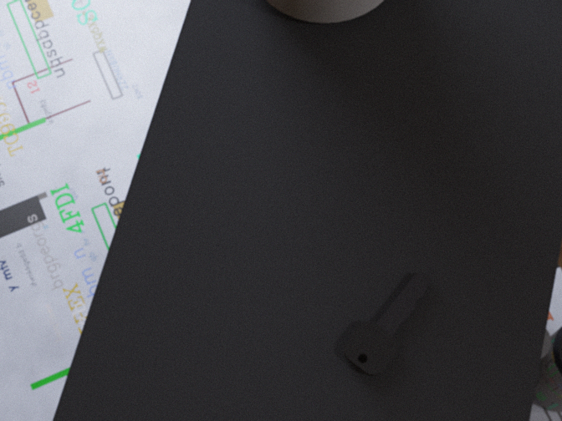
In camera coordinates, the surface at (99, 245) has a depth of one hundred three centimetres.
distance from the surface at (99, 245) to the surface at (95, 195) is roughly five centimetres
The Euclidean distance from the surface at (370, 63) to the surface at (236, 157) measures eight centimetres.
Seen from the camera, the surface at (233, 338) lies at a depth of forty-three centimetres.
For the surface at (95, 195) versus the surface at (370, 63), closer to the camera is the surface at (370, 63).
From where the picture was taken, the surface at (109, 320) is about forty-four centimetres away.
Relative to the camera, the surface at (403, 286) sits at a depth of forty-four centimetres.
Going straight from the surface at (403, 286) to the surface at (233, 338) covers seven centimetres.
